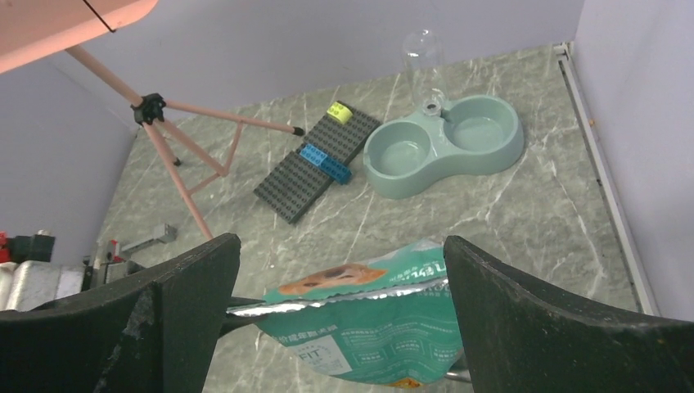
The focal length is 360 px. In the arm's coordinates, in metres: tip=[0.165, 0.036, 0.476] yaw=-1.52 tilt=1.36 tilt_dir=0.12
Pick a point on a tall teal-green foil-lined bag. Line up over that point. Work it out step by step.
Tall teal-green foil-lined bag: pixel (362, 318)
Going straight down, the gripper lands at: (411, 307)
Error right in the image ~ -0.042 m
Error up in the image ~ -0.006 m
Image right, in the arm's axes = (cos(yaw), sin(yaw)) = (cos(-1.52), sin(-1.52)) = (0.051, -0.999)
Image up, in the arm's axes = (-sin(yaw), cos(yaw)) = (0.999, 0.051)
Move = error right * image right + error up * image up = -0.042 * (0.051, -0.999) + (-0.006) * (0.999, 0.051) = (-0.008, 0.042) m
New position = tip + move = (0.165, 0.036) + (-0.008, 0.042) = (0.157, 0.078) m
Distance to move = sqrt((-0.008)**2 + 0.042**2) = 0.043 m
Lined up before moving (within 0.02 m)? 0.043 >= 0.02, so no
